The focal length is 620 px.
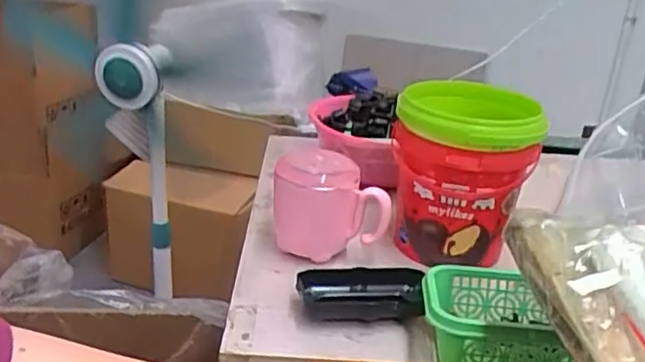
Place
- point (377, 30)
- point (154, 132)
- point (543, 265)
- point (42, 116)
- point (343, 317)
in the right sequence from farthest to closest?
point (377, 30), point (42, 116), point (154, 132), point (343, 317), point (543, 265)

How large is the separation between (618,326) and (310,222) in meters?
0.315

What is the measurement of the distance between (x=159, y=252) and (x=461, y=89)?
2.727ft

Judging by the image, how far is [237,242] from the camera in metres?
1.613

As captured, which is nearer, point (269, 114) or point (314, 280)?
point (314, 280)

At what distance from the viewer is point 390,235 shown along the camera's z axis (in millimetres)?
622

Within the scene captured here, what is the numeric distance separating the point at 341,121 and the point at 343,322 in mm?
328

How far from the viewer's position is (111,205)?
175.0 centimetres

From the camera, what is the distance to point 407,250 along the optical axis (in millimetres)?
609

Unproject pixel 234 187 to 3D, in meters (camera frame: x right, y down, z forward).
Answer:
(-0.217, 0.016, 1.530)

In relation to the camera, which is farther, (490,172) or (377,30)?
(377,30)

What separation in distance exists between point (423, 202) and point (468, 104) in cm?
12.6

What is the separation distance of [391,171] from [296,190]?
0.598 feet

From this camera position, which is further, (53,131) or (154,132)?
(53,131)

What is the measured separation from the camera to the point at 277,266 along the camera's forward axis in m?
0.581

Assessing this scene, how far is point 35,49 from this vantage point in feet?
5.050

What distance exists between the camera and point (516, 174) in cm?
55.0

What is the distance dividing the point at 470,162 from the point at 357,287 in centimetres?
14.4

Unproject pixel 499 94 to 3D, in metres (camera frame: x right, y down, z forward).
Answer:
(0.176, -0.086, 0.617)

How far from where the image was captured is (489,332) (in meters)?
0.416

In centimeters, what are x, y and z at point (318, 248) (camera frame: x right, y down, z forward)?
(-0.4, 6.3, 58.0)

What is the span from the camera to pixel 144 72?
0.995 meters

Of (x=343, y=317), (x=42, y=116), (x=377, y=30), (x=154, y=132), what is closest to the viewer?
(x=343, y=317)
